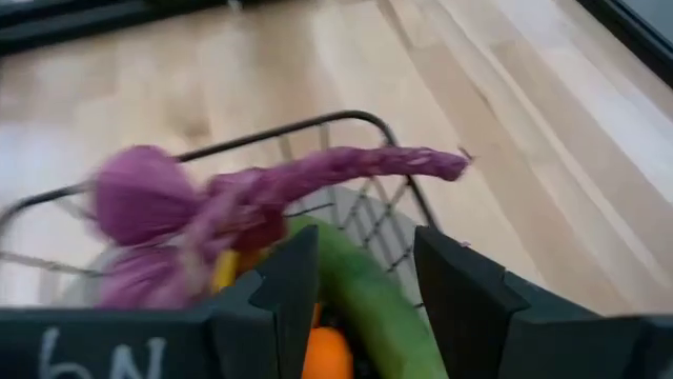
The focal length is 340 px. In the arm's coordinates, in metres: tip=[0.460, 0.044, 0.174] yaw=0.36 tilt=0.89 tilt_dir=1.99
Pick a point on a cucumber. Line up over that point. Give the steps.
Cucumber: pixel (369, 300)
Where the gripper would land: (366, 306)
Offset right in the picture ≈ 0.001 m
Offset up in the picture ≈ 0.004 m
Picture right, in the arm's axes = (cos(yaw), sin(yaw)) = (cos(0.36), sin(0.36)) = (0.936, 0.352)
Picture up, in the arm's axes = (-sin(yaw), cos(yaw)) = (-0.352, 0.936)
Move = offset right * picture right + offset up * picture up = 0.001 * (0.936, 0.352) + 0.004 * (-0.352, 0.936) = (0.000, 0.004) m
Goal = tip + move = (0.460, 0.044) + (0.000, 0.004) = (0.460, 0.048) m
Distance to move = sqrt(0.000^2 + 0.004^2) = 0.004 m
Lined up before moving (within 0.02 m)? 0.004 < 0.02, so yes
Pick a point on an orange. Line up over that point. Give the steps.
Orange: pixel (328, 353)
Where the gripper would land: (366, 306)
Offset right in the picture ≈ -0.020 m
Offset up in the picture ≈ -0.025 m
Picture right, in the arm's axes = (cos(yaw), sin(yaw)) = (cos(0.36), sin(0.36)) = (0.936, 0.352)
Picture up, in the arm's axes = (-sin(yaw), cos(yaw)) = (-0.352, 0.936)
Move = offset right * picture right + offset up * picture up = -0.020 * (0.936, 0.352) + (-0.025) * (-0.352, 0.936) = (-0.010, -0.030) m
Goal = tip + move = (0.460, 0.044) + (-0.010, -0.030) = (0.450, 0.014) m
Distance to move = sqrt((-0.010)^2 + (-0.030)^2) = 0.032 m
Lined up before moving (within 0.02 m)? 0.032 >= 0.02, so no
